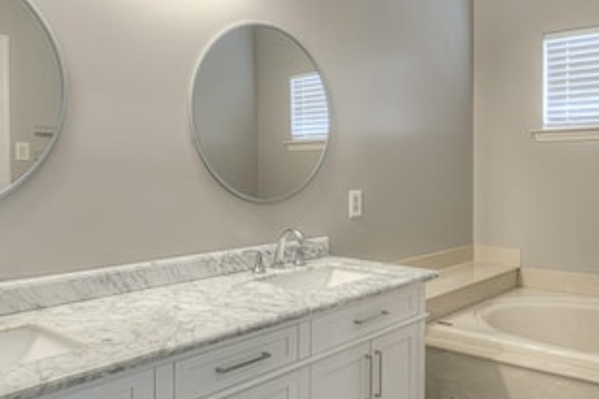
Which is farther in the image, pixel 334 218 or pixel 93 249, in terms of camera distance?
pixel 334 218

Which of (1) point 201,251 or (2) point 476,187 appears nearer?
(1) point 201,251

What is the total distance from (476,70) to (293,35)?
4.97 ft

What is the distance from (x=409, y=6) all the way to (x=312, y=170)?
113cm

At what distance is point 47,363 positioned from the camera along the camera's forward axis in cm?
116

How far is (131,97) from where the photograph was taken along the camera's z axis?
1802mm

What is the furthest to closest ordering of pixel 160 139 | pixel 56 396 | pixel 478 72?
pixel 478 72, pixel 160 139, pixel 56 396

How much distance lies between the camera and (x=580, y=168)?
2818mm

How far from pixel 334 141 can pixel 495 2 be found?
1569 millimetres

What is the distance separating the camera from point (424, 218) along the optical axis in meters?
2.92

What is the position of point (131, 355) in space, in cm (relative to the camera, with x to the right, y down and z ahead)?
(-32, 31, 120)

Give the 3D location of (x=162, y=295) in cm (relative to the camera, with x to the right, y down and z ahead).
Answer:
(-39, 28, 174)

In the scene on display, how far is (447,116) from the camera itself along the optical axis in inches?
121

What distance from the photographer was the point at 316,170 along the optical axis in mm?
2334

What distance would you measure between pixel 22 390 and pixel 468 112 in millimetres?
2815

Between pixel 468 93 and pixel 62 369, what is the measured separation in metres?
2.77

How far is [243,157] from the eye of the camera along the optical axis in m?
2.09

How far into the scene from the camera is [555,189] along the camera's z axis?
115 inches

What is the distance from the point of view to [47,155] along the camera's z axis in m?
1.63

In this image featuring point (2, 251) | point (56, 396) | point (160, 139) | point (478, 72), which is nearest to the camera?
point (56, 396)

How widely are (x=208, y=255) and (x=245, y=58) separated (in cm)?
73

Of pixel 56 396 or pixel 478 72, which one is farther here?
pixel 478 72

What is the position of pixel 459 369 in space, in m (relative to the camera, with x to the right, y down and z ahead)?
(0.67, 0.70, 2.23)
